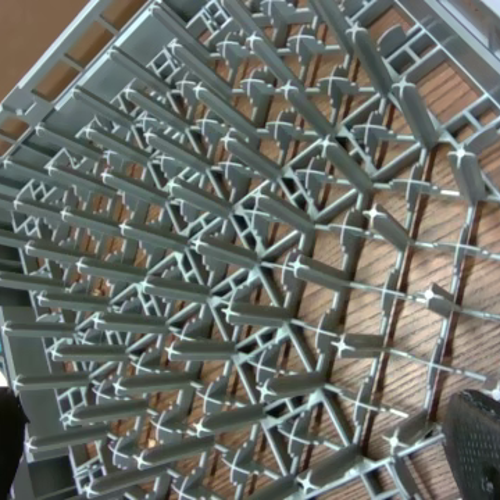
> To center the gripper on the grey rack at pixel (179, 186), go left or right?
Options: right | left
left
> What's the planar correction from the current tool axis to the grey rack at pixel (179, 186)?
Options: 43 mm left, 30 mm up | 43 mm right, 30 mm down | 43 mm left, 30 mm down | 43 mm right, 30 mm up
43 mm left, 30 mm down
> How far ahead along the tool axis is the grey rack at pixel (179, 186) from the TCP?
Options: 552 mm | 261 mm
261 mm
